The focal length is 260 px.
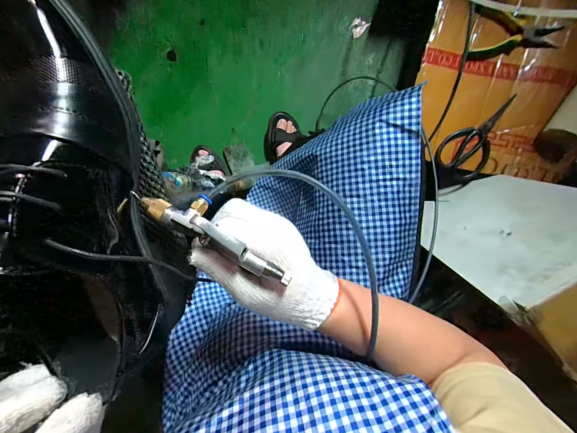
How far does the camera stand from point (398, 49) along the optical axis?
79.1 cm

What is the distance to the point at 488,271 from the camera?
438mm

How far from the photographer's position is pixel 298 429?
18.8cm

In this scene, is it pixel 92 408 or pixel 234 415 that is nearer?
pixel 92 408

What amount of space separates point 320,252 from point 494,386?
0.231 m

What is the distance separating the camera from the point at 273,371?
24.0 cm

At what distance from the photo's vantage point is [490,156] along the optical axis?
626 millimetres

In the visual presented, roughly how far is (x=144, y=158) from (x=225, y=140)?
28.10 inches

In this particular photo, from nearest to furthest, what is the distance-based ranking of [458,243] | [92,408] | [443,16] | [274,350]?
[92,408]
[274,350]
[458,243]
[443,16]

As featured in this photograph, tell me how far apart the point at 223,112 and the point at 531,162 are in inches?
33.76

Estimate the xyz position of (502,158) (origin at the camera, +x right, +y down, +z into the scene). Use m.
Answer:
(0.506, -0.137, 0.618)

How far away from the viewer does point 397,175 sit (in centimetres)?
35.8

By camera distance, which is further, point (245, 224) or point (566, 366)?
point (566, 366)

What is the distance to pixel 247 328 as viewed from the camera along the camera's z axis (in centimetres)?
35.9

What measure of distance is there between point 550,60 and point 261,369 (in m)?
0.858

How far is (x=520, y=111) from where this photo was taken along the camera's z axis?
2.019 feet

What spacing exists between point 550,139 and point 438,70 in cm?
27.6

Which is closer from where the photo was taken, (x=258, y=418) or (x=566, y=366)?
(x=258, y=418)

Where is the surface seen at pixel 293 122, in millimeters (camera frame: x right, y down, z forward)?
(14, -286, 796)

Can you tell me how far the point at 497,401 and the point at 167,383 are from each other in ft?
1.343

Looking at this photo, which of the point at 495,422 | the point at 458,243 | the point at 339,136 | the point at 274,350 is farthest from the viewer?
the point at 458,243

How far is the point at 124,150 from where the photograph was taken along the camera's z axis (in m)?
0.201

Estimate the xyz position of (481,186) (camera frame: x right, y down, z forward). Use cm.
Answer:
(45.5, -7.1, 61.8)
